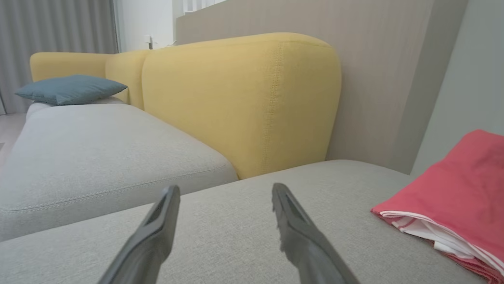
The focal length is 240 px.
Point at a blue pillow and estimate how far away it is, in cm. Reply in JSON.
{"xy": [77, 89], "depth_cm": 135.6}
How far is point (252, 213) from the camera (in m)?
0.337
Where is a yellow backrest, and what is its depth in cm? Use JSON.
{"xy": [244, 90], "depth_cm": 64.2}
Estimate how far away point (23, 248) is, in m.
0.273
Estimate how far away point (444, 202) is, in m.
0.294
